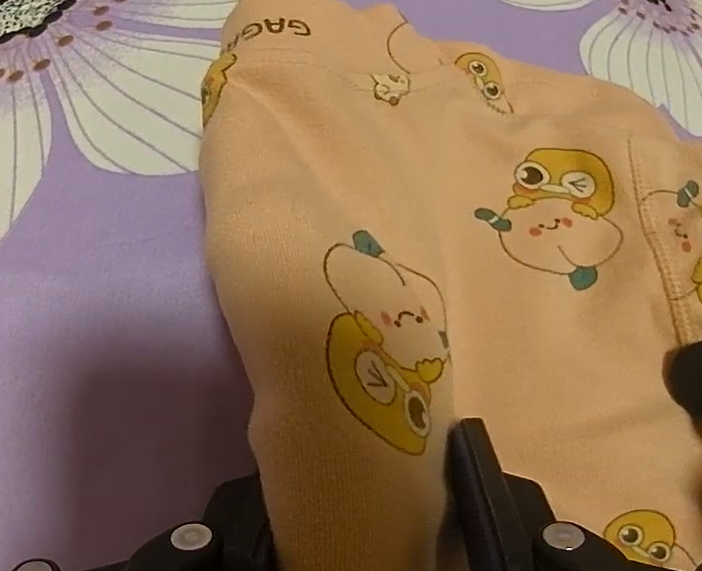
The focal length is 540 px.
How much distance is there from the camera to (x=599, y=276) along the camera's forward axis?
0.453 ft

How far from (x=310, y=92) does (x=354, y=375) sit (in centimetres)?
6.8

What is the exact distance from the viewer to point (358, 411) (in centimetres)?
8.7

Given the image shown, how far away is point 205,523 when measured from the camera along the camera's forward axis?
0.263ft

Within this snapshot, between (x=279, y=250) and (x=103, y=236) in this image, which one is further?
(x=103, y=236)

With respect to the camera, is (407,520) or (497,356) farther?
(497,356)

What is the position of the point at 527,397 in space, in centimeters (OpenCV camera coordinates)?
(4.3, 2.7, 12.5)

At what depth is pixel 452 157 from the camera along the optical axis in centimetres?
14.5

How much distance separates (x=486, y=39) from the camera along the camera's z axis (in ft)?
0.678

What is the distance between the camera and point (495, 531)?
0.249ft

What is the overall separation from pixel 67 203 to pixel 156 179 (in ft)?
0.089

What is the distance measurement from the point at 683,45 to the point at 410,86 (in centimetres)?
22.1

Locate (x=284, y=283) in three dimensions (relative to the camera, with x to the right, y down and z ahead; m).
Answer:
(-0.012, 0.000, 0.094)

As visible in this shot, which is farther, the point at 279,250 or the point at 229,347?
the point at 229,347

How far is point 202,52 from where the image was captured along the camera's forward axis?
0.561ft

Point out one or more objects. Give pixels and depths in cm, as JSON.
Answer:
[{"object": "purple flowered bedsheet", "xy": [34, 327], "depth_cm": 12.3}, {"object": "peach garment", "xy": [476, 256], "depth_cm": 13.8}]

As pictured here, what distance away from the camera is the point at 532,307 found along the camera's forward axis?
134 mm

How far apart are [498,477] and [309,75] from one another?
96mm
